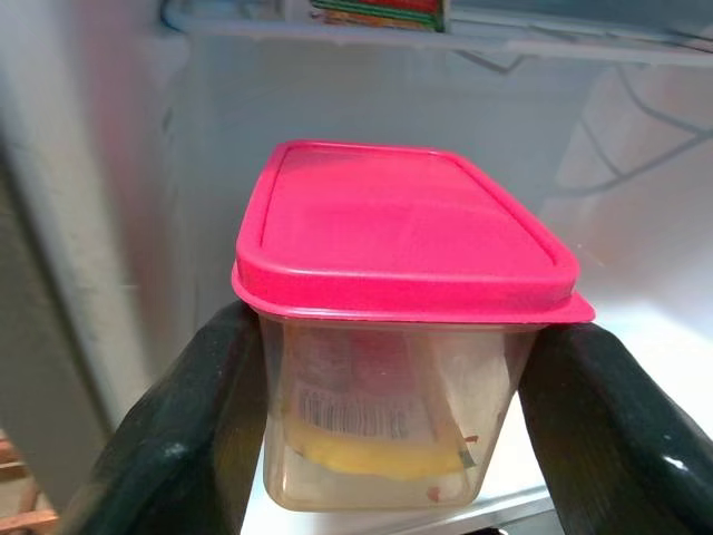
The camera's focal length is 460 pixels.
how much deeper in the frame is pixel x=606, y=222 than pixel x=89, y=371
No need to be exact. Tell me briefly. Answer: Depth difference is 30 centimeters.
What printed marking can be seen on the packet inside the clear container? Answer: A barcode made of dark vertical lines is visible on the packet.
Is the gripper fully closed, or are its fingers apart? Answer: The gripper is not fully closed, as its fingers are apart on either side of the container.
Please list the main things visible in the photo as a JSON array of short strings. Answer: ["clear plastic container with a pink lid", "yellow and red packet inside the container", "two dark gripper fingers", "white interior surfaces", "shelf", "red and green item on the shelf"]
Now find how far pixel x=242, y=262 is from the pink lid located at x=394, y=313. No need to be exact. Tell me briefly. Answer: Around 3 centimeters.
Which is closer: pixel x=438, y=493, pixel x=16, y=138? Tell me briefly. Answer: I'd say pixel x=16, y=138.
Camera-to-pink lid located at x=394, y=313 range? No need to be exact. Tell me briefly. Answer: About 8 centimeters.
